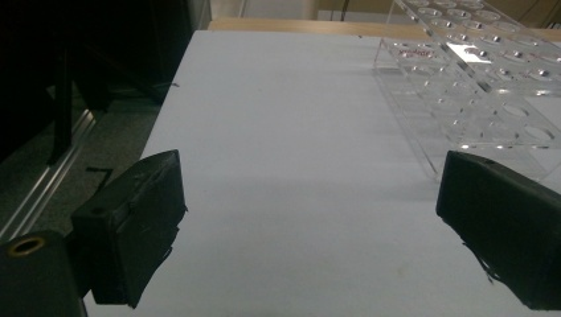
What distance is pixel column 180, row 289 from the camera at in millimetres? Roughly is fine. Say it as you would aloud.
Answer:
one hundred thirty-four millimetres
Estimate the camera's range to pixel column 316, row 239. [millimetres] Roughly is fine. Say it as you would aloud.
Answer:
one hundred fifty-six millimetres
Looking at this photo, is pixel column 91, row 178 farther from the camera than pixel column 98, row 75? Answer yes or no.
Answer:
no
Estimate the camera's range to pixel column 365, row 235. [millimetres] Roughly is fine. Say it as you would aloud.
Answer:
one hundred sixty millimetres
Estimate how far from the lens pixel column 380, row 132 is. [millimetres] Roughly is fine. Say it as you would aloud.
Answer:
two hundred twenty-five millimetres
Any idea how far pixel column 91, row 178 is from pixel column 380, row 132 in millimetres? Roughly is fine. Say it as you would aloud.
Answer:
one thousand eighty-five millimetres
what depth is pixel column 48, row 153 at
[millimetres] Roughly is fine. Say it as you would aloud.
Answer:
one thousand seventy millimetres
